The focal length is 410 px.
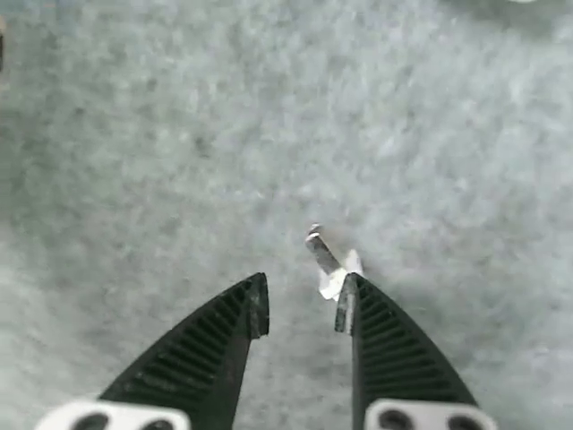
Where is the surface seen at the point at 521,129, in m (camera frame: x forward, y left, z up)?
(0.125, -0.073, 0.025)

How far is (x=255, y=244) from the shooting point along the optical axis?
152mm

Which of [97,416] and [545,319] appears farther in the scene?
[545,319]

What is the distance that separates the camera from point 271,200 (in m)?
0.14

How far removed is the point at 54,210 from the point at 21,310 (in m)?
0.06

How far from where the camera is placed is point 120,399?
0.262 feet

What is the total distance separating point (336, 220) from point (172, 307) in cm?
7.9

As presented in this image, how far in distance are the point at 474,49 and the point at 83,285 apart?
166 mm

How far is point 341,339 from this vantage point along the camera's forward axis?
0.17 m

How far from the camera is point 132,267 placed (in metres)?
0.16

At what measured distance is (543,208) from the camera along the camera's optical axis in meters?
0.14

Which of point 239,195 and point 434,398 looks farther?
point 239,195

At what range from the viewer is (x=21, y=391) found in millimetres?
206

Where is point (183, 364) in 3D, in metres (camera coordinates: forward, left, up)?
(0.089, 0.021, -0.033)

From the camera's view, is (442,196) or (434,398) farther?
(442,196)

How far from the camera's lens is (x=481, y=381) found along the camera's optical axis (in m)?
0.17

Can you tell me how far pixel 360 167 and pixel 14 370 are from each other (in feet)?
0.63
